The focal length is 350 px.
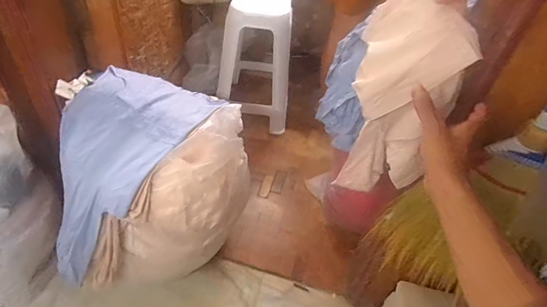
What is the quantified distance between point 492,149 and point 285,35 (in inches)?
43.89

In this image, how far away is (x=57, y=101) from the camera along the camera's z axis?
970 millimetres

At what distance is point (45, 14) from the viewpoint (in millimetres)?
849

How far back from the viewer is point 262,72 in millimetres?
2090

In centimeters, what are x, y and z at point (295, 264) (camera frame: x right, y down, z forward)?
(8.1, 41.9, 134.1)

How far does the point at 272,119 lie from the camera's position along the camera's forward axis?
5.865ft

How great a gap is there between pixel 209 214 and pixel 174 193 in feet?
0.40

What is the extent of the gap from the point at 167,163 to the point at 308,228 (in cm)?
70.3

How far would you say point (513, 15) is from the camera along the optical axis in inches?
21.82

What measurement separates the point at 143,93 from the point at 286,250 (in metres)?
0.78

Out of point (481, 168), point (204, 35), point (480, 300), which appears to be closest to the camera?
point (480, 300)

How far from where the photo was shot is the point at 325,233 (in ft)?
4.60

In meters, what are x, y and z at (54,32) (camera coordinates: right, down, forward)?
(-0.591, -0.327, 0.894)

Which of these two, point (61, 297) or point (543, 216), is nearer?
point (543, 216)

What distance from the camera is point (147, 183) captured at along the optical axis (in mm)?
901

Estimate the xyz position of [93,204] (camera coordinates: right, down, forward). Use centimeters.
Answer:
(-50.2, 14.3, 94.7)

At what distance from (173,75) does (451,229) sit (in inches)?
64.33

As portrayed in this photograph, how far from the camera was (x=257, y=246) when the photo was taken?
134.6cm

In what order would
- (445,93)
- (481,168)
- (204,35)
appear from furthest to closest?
(204,35) > (481,168) > (445,93)

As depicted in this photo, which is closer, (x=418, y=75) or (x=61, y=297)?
(x=418, y=75)

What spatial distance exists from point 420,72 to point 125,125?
2.533ft

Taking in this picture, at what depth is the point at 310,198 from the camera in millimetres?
1558
